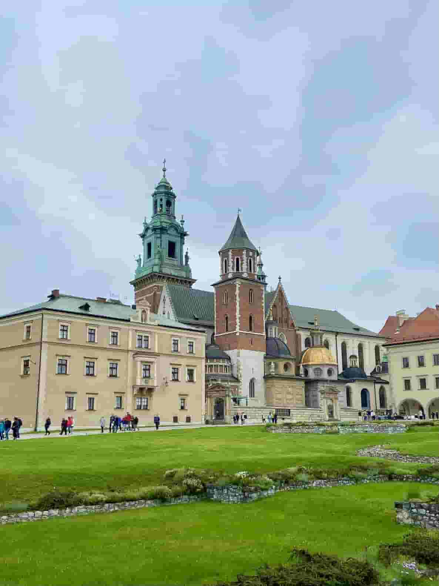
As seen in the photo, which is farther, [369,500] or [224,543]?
[369,500]

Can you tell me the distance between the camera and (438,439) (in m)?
39.8

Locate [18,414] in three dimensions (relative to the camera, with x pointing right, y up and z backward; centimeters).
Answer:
(-1831, -1105, -5719)

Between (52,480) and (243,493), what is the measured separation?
680cm

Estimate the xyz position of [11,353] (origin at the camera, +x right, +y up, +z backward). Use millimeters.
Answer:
(-19929, -5810, -60125)

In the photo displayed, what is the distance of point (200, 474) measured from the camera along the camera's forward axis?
2352 cm

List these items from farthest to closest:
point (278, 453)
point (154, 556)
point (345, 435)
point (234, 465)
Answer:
1. point (345, 435)
2. point (278, 453)
3. point (234, 465)
4. point (154, 556)

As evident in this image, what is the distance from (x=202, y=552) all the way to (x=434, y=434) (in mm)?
31312

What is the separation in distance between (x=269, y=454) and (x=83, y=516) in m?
14.2

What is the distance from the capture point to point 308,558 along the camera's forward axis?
13.6m

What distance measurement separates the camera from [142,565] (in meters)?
13.9

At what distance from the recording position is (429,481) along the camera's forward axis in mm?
25422

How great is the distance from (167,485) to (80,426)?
36.7 metres

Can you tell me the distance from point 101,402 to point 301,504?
137ft

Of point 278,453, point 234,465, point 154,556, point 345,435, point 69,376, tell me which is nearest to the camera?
point 154,556

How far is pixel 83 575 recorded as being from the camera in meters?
13.2

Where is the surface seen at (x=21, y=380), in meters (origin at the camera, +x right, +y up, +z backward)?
(-18.28, -8.04, -58.03)

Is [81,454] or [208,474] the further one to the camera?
[81,454]

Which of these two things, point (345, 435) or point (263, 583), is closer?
point (263, 583)

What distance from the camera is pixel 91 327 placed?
199 ft

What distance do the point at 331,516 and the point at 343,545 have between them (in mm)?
3553

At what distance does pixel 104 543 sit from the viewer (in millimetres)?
15711

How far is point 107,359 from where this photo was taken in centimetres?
6134
